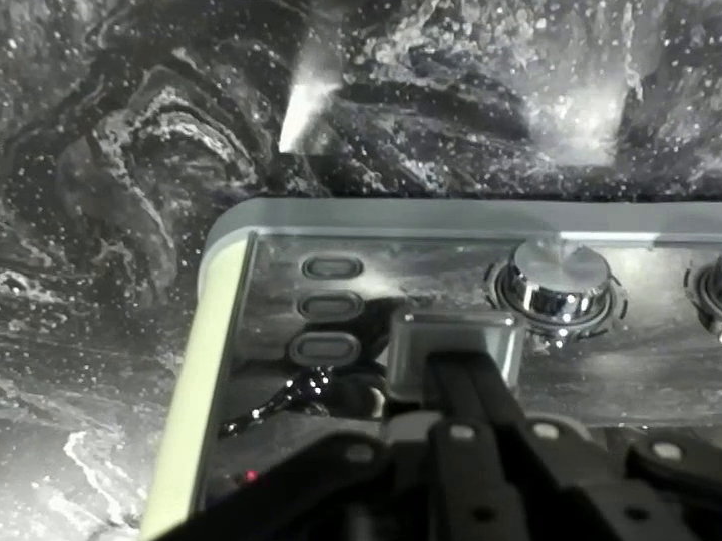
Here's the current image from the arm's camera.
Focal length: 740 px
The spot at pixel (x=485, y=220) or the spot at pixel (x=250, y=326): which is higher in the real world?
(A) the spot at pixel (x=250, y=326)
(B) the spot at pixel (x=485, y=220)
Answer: A
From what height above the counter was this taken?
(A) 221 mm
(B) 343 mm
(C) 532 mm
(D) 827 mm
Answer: A
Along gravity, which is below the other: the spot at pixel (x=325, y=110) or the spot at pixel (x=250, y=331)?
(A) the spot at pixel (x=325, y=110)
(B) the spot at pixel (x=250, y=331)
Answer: A
